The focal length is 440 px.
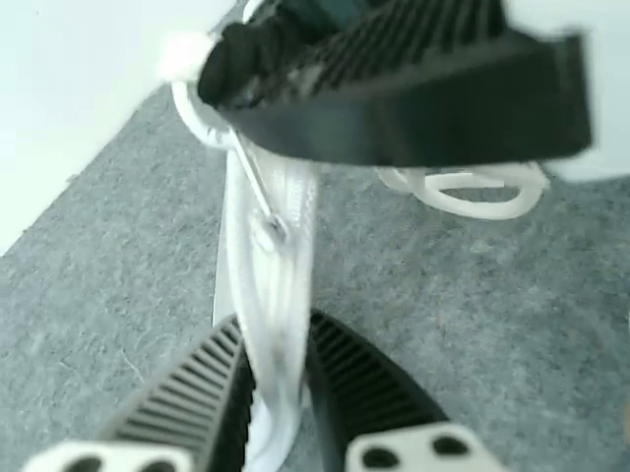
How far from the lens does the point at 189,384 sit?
9.2 cm

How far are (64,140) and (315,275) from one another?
369 mm

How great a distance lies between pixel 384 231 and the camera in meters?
0.333

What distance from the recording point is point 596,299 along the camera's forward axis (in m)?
0.258

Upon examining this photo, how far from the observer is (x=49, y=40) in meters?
0.474

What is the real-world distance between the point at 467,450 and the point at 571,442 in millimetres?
198

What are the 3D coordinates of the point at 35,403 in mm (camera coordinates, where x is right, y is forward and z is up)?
(-222, 353, -131)

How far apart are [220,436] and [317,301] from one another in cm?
24.0

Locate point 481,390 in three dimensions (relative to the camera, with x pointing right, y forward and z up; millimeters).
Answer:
(94, 252, -86)

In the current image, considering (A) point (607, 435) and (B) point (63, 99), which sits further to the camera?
(B) point (63, 99)

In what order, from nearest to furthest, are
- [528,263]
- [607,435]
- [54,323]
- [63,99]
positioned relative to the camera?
[607,435] → [528,263] → [54,323] → [63,99]

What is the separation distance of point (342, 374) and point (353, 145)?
2.10 inches

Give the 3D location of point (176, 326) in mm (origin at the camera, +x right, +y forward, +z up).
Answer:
(-108, 349, -70)

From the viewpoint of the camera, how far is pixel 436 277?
0.979 feet

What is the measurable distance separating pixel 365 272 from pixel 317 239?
2.05 inches

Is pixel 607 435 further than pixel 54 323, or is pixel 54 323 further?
pixel 54 323

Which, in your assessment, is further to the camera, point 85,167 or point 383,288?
point 85,167

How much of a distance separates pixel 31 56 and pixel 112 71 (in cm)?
9.1

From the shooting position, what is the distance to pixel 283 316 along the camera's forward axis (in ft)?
0.360

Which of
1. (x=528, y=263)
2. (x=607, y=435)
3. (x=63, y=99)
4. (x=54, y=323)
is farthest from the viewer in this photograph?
(x=63, y=99)

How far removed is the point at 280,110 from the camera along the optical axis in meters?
0.072

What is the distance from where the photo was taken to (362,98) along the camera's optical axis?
0.060 meters

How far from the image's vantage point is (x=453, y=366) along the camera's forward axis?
0.264 m
